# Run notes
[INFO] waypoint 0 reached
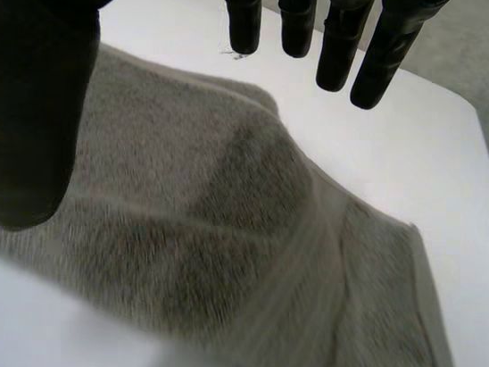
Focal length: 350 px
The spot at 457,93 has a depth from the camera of 59 centimetres.
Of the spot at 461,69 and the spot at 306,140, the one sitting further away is the spot at 461,69.
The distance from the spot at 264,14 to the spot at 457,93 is 35 centimetres.
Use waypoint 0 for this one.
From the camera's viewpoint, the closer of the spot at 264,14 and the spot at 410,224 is the spot at 410,224.
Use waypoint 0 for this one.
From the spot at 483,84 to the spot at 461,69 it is 4 centimetres.
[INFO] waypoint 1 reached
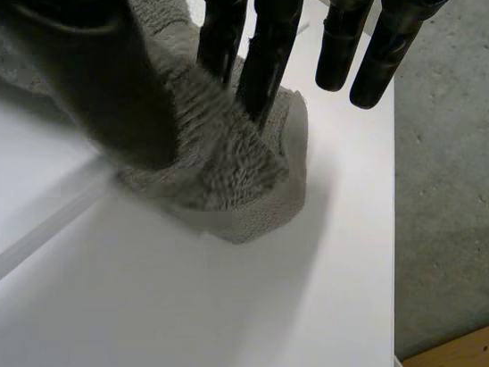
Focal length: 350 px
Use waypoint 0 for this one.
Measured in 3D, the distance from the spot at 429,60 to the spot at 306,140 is 37 centimetres.
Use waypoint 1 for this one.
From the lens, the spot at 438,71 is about 59 centimetres away.
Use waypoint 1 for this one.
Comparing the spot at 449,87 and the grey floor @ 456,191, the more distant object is the grey floor @ 456,191.
